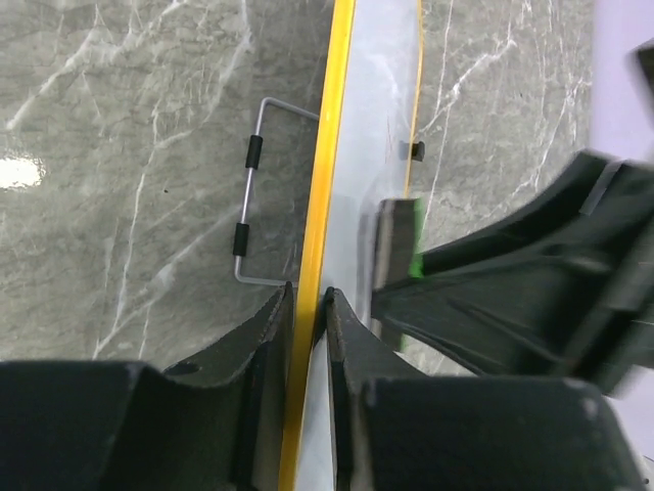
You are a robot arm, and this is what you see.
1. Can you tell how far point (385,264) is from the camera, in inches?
It's roughly 7.4 inches from the lens.
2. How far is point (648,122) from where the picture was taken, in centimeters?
The camera is 65.2 centimeters from point (648,122).
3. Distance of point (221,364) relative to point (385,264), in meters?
Estimated: 0.122 meters.
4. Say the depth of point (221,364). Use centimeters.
Estimated at 7.8 centimeters.
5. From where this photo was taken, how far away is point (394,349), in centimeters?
Point (394,349) sits about 19.5 centimeters away.
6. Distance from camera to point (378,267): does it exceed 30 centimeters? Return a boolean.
False
